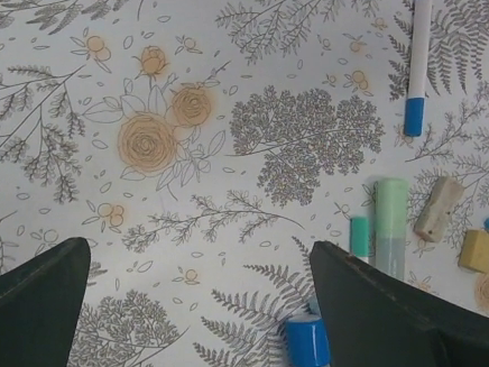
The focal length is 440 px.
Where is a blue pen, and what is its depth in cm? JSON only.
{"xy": [422, 1], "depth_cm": 36.0}
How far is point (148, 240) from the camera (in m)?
0.290
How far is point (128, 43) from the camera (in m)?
0.290
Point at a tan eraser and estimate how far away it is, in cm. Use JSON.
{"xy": [448, 192], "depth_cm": 35.6}
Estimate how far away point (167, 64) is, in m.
0.298
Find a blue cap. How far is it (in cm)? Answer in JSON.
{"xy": [307, 342], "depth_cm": 29.6}
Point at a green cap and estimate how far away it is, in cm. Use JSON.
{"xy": [393, 191], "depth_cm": 33.1}
